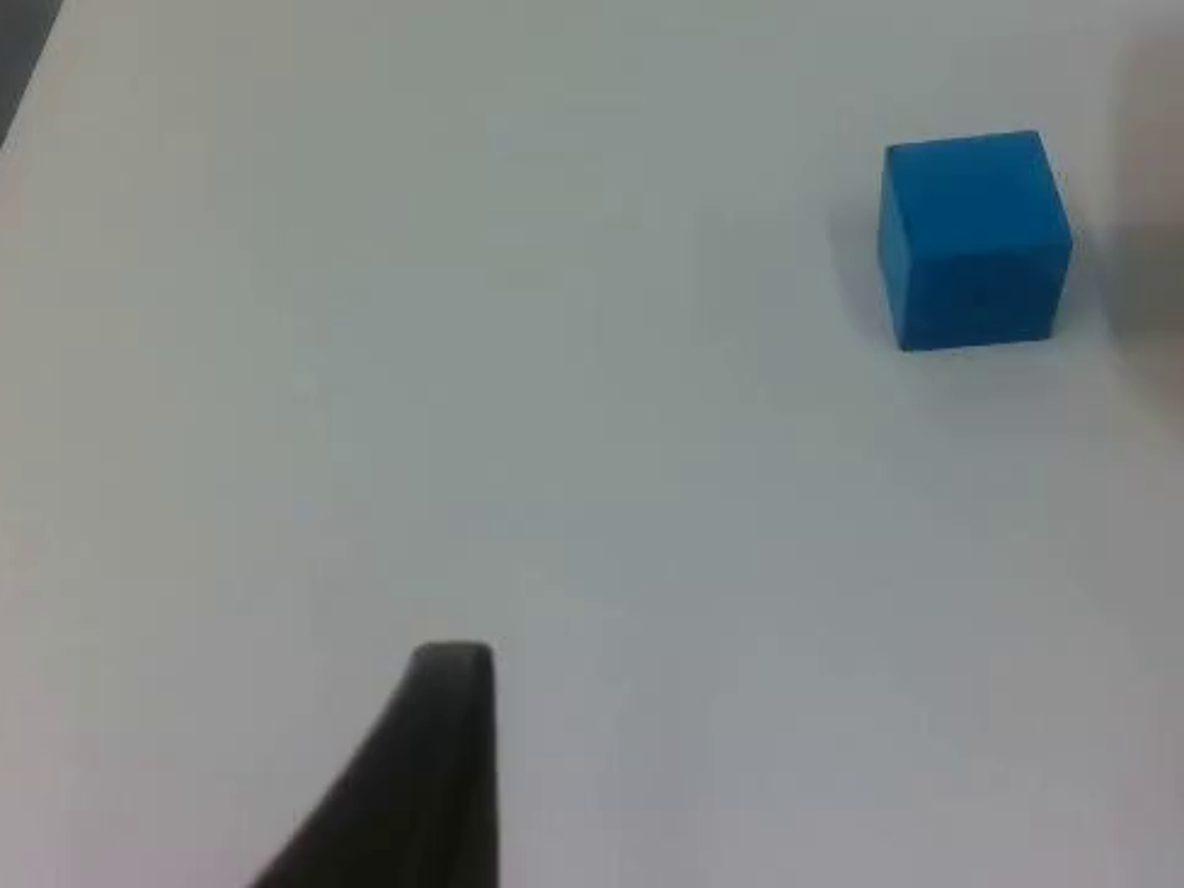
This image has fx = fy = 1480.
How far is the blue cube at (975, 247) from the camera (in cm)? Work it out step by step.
Physical size ≈ 6.7 cm
Edges: (965, 139), (984, 344)
Size in pixels = √((984 - 965)² + (344 - 139)²) = 206 px
Depth = focal length · physical size / size in pixels = 1480 · 6.7 / 206 = 48.1 cm
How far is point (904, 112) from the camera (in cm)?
56.6
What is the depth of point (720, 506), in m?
0.463
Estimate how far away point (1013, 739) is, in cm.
40.5
